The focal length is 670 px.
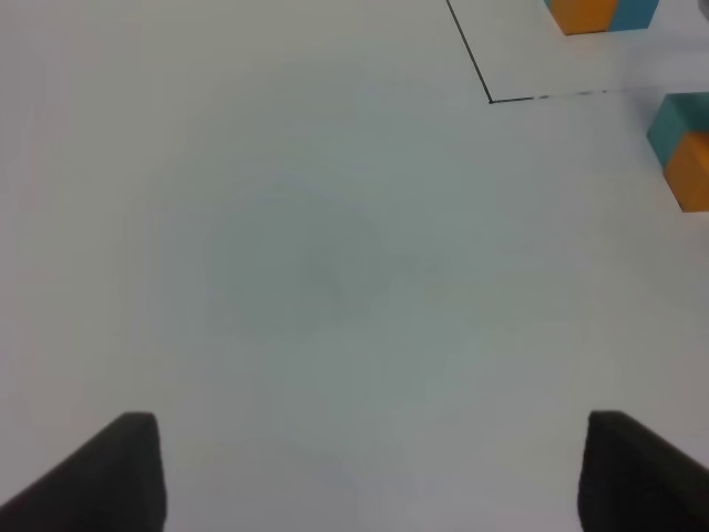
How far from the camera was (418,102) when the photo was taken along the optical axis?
53.4 cm

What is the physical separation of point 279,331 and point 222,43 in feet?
0.952

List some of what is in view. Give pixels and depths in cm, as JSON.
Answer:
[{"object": "loose teal-green", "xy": [671, 121], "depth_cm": 47.9}]

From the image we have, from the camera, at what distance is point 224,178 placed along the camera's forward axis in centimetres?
48.5

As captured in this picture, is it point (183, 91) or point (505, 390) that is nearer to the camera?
point (505, 390)

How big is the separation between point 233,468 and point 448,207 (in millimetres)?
224

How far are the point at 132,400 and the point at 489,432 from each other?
200 mm

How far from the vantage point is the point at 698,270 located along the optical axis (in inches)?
17.22

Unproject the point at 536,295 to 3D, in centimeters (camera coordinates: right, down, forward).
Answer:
(11.6, 2.1, 42.6)

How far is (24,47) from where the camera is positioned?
22.60 inches

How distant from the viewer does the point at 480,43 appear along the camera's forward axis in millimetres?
577

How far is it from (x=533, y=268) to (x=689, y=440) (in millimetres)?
133

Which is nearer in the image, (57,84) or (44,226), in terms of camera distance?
(44,226)

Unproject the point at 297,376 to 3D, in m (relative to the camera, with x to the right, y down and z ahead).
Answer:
(-0.032, 0.066, 0.393)

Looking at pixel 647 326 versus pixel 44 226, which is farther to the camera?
pixel 44 226

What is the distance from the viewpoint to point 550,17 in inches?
23.66

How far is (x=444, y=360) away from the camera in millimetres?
399

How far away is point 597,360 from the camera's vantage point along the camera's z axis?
0.399 m
